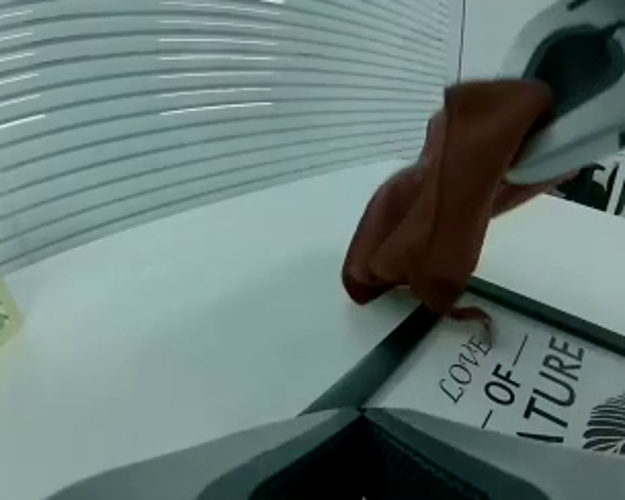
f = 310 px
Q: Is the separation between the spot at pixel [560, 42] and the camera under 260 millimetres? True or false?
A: True
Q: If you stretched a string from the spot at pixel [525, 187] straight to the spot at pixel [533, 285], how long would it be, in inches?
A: My estimate is 3.8 inches.
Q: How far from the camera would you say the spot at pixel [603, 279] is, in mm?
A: It's 200 millimetres away.
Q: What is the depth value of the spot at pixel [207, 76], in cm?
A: 37.3 centimetres from the camera.
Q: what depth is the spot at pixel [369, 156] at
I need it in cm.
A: Approximately 62.9 centimetres.
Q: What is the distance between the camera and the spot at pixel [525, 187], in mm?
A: 154 millimetres from the camera.
